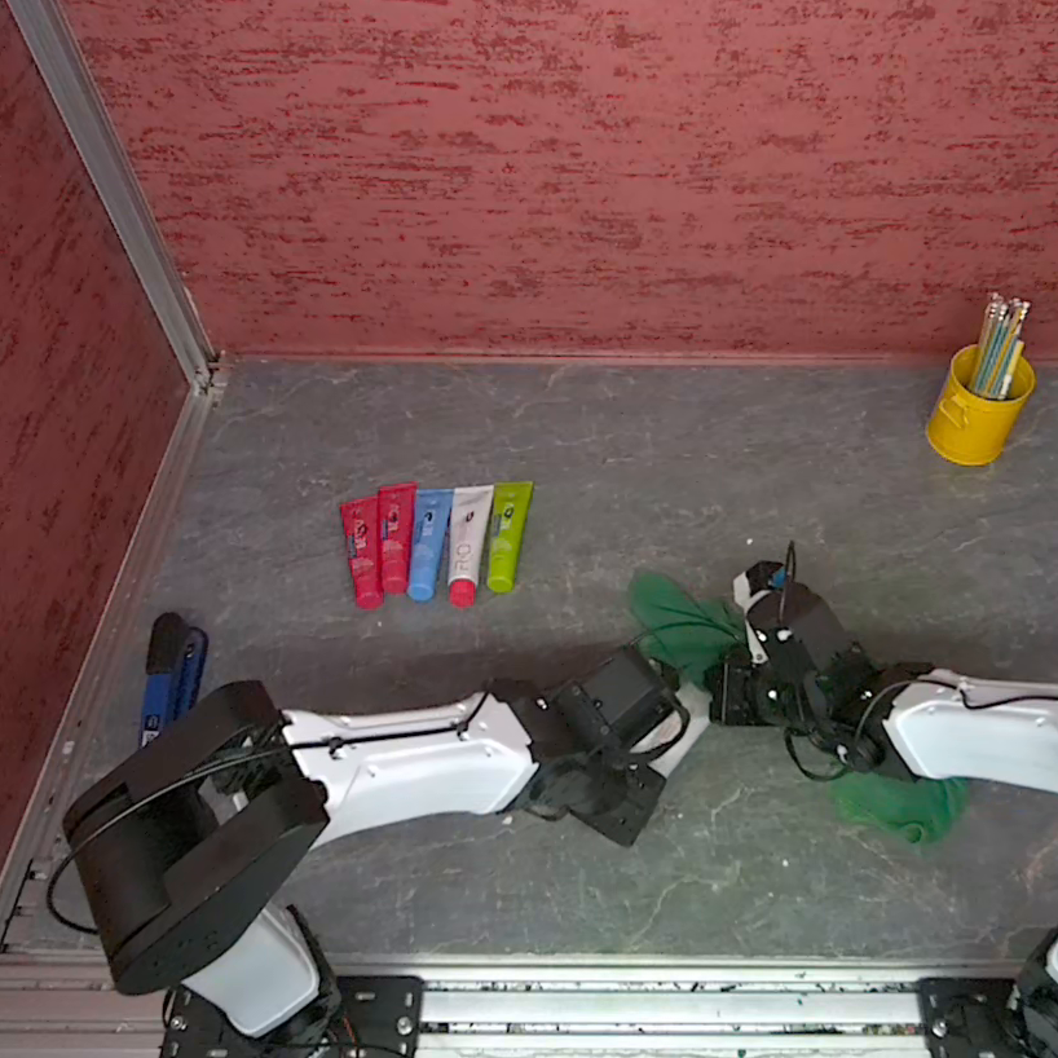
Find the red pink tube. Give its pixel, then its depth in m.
(395, 502), 1.075 m
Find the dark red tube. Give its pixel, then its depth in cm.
(362, 533), 104.7 cm
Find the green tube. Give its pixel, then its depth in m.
(511, 501), 1.078 m
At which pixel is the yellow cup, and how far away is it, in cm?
(969, 427), 107.1 cm
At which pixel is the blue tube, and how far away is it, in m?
(431, 518), 1.061 m
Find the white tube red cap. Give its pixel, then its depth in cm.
(471, 506), 107.5 cm
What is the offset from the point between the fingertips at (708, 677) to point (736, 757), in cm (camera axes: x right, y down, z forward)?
2.4, 6.9, -3.4
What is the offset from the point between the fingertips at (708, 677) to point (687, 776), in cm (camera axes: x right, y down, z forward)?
-2.4, 8.4, -4.5
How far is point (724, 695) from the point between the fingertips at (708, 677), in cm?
10.9
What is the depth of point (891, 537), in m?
1.072
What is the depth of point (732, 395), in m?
1.206
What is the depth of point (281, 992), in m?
0.612
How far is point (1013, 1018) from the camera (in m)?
0.748
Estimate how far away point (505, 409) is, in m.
1.191
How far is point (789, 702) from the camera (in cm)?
77.7
